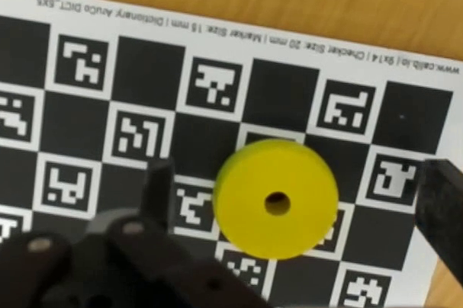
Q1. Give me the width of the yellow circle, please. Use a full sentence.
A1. Measured across, the yellow circle comes to 4cm.

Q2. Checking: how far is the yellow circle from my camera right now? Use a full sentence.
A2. In this image, the depth of the yellow circle is roughly 17cm.

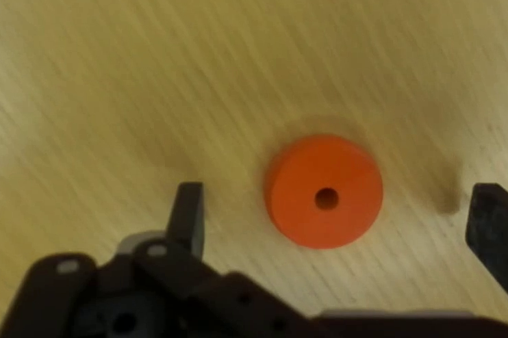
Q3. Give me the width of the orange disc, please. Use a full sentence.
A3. Measured across, the orange disc comes to 4cm.

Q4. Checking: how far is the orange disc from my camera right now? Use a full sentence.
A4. In this image, the depth of the orange disc is roughly 16cm.

